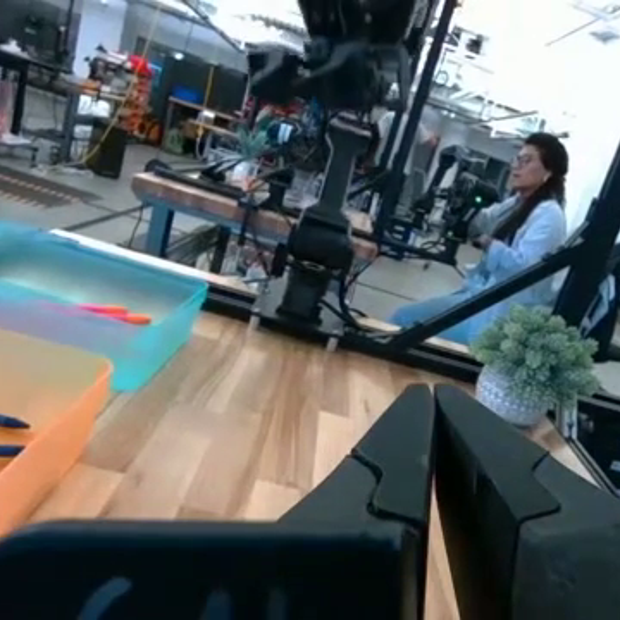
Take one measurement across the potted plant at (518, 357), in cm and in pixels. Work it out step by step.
True size: about 13.7 cm
Endpoints: (485, 331), (575, 402)
Apparent size = sqrt((575 - 485)^2 + (402 - 331)^2) = 115 px
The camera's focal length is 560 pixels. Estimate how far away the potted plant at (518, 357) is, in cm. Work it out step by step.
Depth = focal length * true size / apparent size = 560 * 13.7 / 115 = 66.7 cm
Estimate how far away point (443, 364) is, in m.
0.80
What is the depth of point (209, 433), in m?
0.48
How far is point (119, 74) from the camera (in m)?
4.42
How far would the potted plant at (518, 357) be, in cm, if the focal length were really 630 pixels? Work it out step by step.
Depth = focal length * true size / apparent size = 630 * 13.7 / 115 = 75.1 cm
